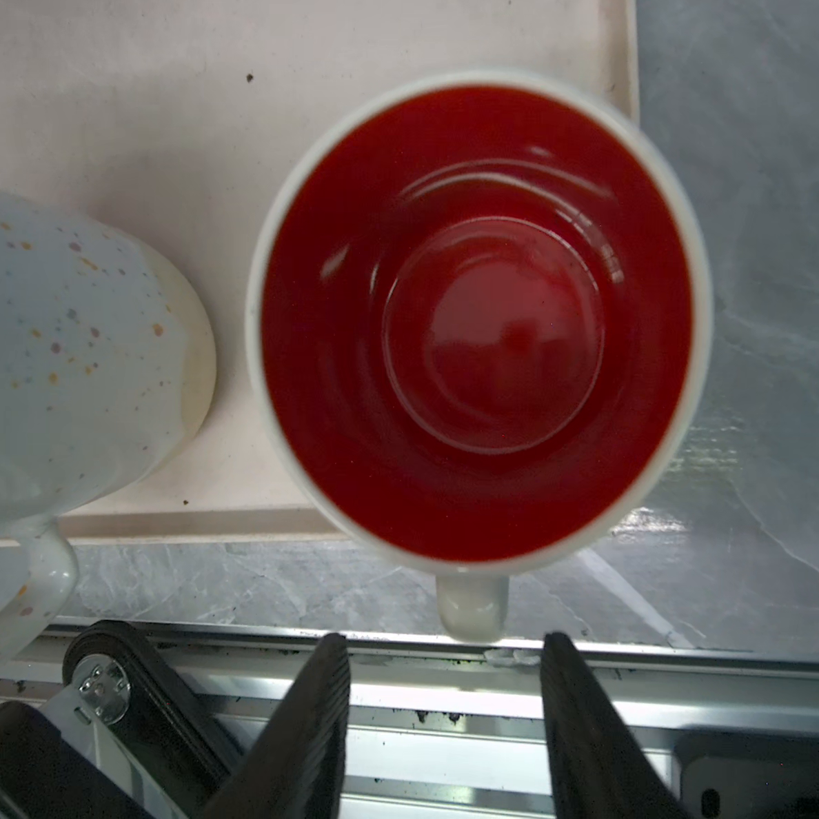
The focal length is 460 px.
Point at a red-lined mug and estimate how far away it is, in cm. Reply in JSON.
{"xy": [480, 291], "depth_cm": 15.2}
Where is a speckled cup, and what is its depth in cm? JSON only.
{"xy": [11, 378], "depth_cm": 9.7}
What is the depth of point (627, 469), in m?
0.089
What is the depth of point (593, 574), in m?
0.169
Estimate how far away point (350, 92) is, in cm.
16.2
